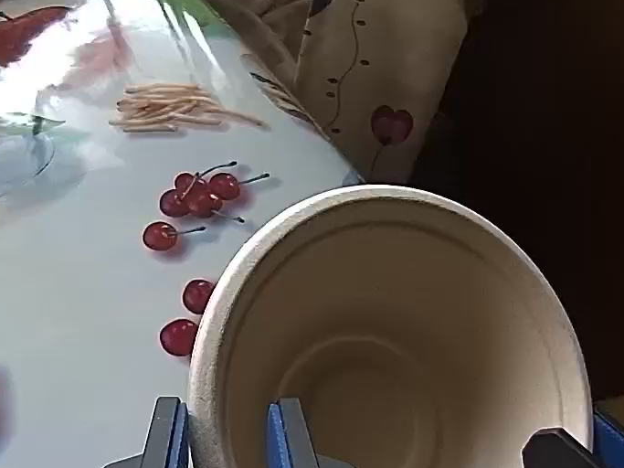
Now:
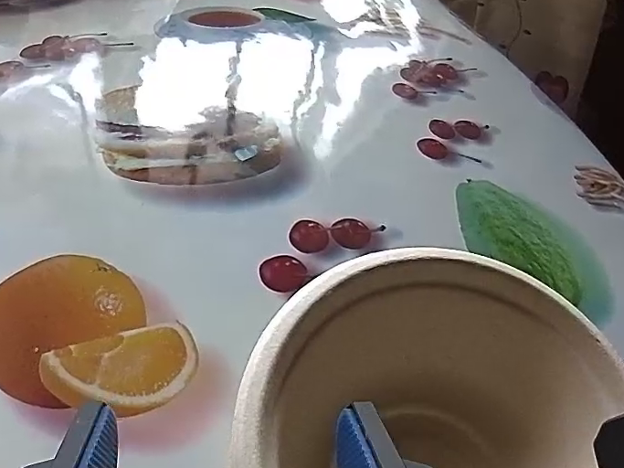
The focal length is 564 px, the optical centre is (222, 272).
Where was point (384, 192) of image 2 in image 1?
[103, 433]
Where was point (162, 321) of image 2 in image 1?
out of view
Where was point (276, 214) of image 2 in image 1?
out of view
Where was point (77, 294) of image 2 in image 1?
out of view
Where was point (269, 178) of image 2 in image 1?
out of view
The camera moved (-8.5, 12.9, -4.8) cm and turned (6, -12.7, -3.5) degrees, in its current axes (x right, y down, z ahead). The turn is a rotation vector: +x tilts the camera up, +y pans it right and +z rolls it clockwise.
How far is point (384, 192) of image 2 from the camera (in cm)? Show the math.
Same point in image 1: (103, 433)
Lens distortion: too large to triangulate
Depth ≈ 27.1 cm
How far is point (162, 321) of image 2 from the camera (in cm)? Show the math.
Same point in image 1: out of view, so can't triangulate
Depth ≈ 20.7 cm
